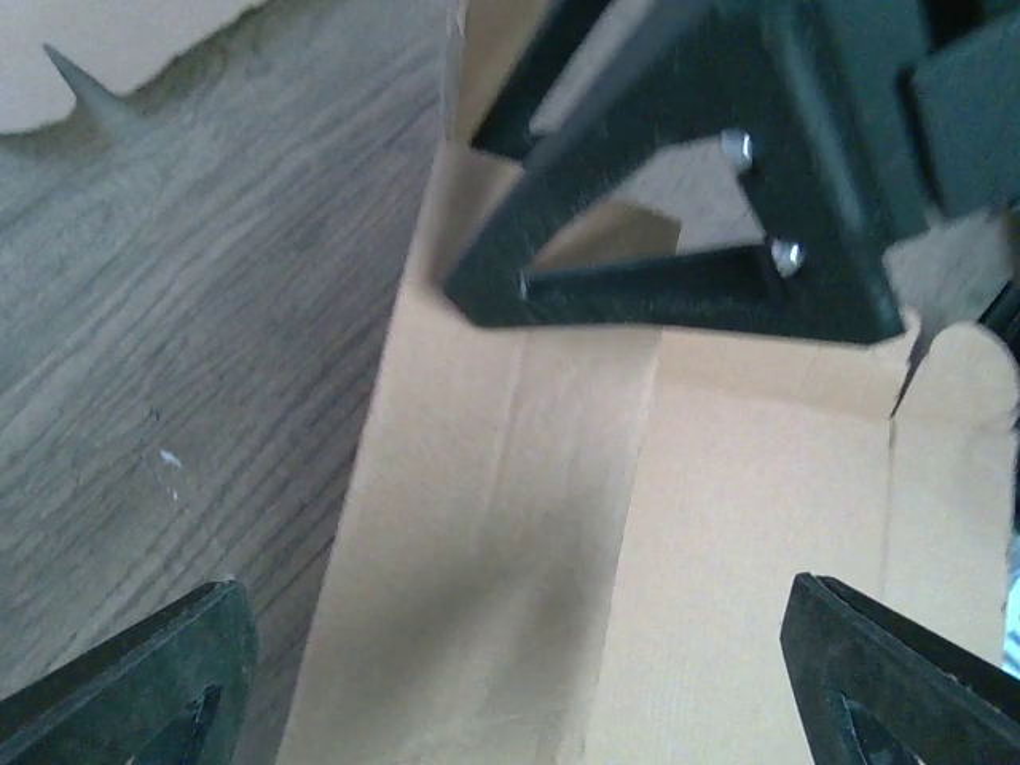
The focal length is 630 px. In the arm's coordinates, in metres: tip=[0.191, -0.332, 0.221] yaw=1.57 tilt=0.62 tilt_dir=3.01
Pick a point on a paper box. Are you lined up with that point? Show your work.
Paper box: pixel (585, 513)
Going straight down, the gripper lands at: (504, 586)
Gap right in the image ≈ 0.018 m
Gap up in the image ≈ 0.015 m
Image right, in the arm's axes = (cos(yaw), sin(yaw)) = (cos(1.57), sin(1.57)) = (0.001, 1.000)
Image up, in the arm's axes = (-sin(yaw), cos(yaw)) = (-1.000, 0.001)
Move = gap right * image right + gap up * image up = 0.018 * (0.001, 1.000) + 0.015 * (-1.000, 0.001) = (-0.015, 0.018) m
Goal = tip + move = (0.191, -0.332) + (-0.015, 0.018) = (0.176, -0.314) m
Distance to move = sqrt((-0.015)^2 + 0.018^2) = 0.023 m
Lined up (within 0.02 m)? 0.023 >= 0.02, so no
